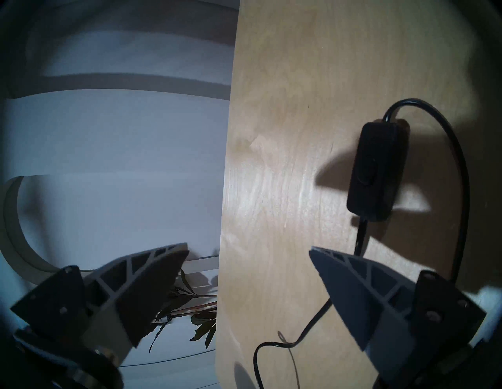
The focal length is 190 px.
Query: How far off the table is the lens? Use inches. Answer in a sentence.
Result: The lens's height over the table is 5.1 inches.
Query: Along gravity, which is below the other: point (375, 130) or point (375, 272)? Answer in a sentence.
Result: Of point (375, 130) and point (375, 272), point (375, 130) is lower.
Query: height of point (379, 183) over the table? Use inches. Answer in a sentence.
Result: Relative to the table, the height of point (379, 183) is 0.7 inches.
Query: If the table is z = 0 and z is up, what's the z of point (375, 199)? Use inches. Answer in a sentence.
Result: Relative to the table, the height of point (375, 199) is 0.7 inches.
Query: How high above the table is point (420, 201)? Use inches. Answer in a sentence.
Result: Measured up from the table, point (420, 201) is at 0.0 inches.
